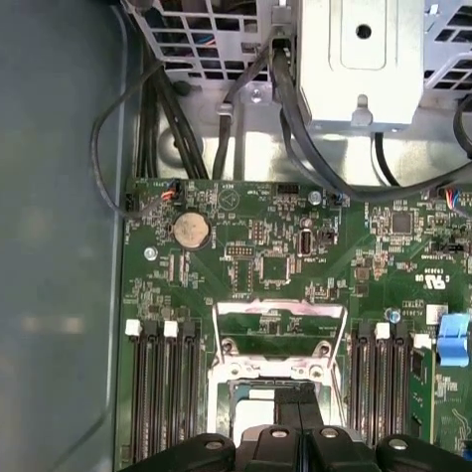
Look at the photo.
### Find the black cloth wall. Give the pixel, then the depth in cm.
Can't see any black cloth wall

